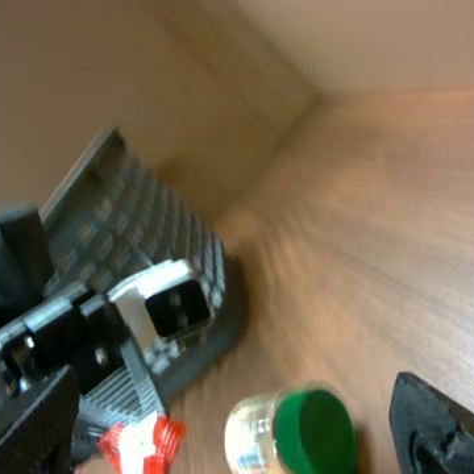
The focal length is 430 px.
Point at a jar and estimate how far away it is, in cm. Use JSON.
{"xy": [289, 436], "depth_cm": 29.2}
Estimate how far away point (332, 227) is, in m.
0.53
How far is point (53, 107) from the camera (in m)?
0.81
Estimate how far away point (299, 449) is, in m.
0.29
